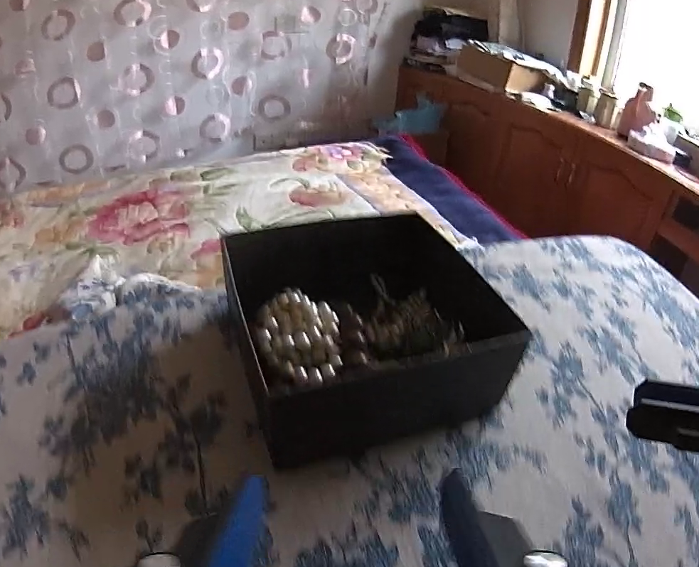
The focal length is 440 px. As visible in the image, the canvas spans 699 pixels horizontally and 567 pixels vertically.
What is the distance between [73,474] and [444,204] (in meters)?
1.091

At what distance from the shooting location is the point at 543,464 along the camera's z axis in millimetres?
197

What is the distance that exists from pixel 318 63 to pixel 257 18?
0.375 metres

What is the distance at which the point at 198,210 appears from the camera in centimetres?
102.9

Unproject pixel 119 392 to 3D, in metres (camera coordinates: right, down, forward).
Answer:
(-0.130, 0.056, 0.215)

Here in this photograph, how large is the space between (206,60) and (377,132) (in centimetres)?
85.9

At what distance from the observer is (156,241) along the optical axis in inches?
35.51

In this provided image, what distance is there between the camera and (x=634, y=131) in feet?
3.877

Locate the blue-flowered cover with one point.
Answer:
(603, 327)

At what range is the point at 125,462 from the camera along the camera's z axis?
0.591 feet

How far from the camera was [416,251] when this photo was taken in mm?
284

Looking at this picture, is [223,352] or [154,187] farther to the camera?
[154,187]

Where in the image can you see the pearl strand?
(298, 335)

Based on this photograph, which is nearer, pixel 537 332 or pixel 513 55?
pixel 537 332

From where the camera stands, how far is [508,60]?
1.509 m

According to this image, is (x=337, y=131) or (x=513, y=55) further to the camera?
(x=337, y=131)

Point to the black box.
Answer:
[389, 399]

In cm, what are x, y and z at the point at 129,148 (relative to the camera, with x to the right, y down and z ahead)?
(-97.7, -65.6, 174.8)

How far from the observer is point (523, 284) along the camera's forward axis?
33.2 cm

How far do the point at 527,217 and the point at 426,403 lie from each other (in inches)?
62.61
